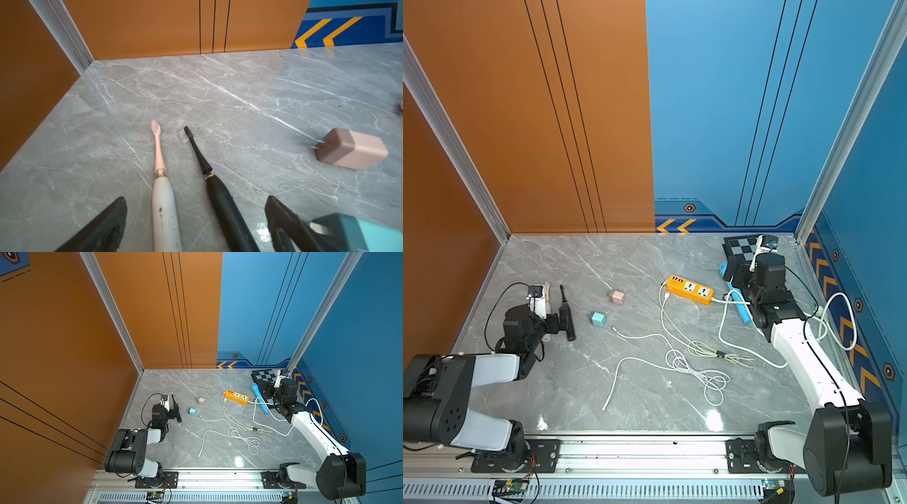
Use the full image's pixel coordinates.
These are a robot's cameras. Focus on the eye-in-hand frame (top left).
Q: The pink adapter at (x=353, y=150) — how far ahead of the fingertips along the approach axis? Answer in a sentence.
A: To be level with the pink adapter at (x=353, y=150), the gripper must still advance 0.065 m.
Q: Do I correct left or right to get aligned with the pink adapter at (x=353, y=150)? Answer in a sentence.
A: Measured against the claw, the pink adapter at (x=353, y=150) lies right.
